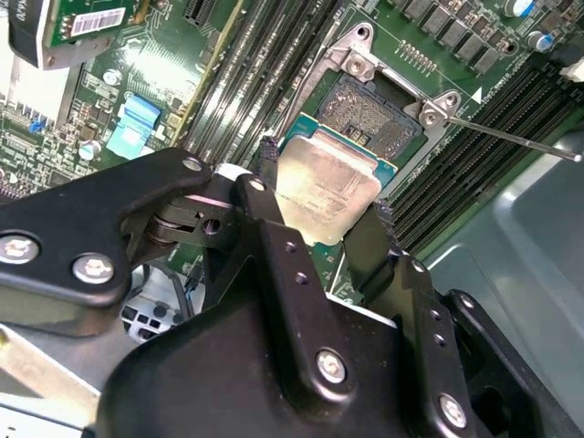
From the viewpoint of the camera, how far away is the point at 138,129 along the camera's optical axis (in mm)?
191

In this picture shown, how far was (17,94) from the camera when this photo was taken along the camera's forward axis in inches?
7.01

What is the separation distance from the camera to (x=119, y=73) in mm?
178

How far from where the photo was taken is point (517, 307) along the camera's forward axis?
0.169 m

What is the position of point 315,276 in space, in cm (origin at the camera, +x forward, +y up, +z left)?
(8.1, -1.3, -0.6)

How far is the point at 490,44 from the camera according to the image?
6.43 inches

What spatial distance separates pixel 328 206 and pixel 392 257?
35 millimetres

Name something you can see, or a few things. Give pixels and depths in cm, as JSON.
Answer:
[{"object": "socket", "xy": [374, 113], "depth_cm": 18.3}, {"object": "cpu", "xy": [339, 174], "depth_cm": 14.1}]

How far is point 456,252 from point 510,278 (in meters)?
0.042

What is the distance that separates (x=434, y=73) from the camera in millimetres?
172

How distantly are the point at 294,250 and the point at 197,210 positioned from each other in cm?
3.2

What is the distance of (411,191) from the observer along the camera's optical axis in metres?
0.206

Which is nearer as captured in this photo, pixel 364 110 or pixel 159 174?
pixel 159 174

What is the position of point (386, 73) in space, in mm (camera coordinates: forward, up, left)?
(167, 66, -44)

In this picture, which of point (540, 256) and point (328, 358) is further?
point (540, 256)

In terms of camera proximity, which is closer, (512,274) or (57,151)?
(512,274)

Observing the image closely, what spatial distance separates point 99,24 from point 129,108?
2.32 inches

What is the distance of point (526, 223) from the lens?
0.188m
